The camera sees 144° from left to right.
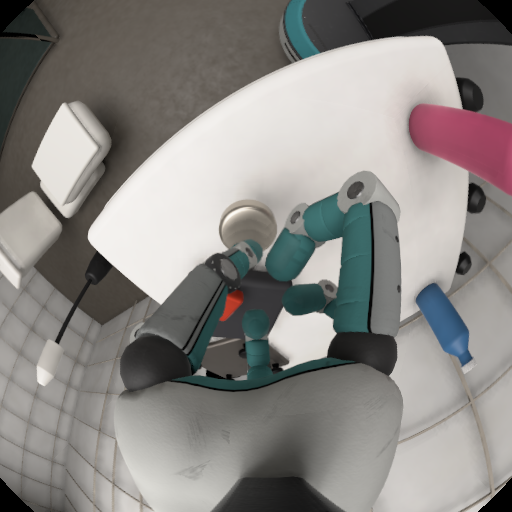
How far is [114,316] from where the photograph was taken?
5.873 feet

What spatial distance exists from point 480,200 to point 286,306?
42.5 cm

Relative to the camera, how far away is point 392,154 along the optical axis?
7.20 inches

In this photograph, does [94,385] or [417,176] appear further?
[94,385]

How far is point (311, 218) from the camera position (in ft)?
0.258

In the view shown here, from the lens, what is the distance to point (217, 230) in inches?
9.28

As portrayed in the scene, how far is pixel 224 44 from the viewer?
59.7 centimetres

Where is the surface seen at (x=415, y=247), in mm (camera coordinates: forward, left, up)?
(274, -272, 14)

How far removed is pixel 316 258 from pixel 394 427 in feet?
0.846

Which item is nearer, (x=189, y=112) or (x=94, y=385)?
(x=189, y=112)

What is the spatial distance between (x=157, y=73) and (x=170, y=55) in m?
0.117

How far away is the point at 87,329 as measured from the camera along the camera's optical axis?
1698 mm

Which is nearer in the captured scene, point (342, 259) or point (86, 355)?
point (342, 259)

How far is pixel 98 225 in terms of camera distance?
0.216 meters

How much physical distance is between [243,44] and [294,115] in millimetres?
999

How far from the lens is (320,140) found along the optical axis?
0.177 metres

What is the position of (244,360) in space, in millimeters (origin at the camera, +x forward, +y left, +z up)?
(431, 27, -243)

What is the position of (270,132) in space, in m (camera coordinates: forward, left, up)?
(0.172, -0.014, 0.119)

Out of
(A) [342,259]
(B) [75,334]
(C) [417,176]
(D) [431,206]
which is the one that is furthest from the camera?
(B) [75,334]

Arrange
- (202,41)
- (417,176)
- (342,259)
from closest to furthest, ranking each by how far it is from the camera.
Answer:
(342,259), (417,176), (202,41)

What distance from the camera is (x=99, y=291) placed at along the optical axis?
1546 millimetres

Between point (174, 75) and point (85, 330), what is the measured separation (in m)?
2.556

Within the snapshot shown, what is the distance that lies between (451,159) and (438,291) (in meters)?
0.334
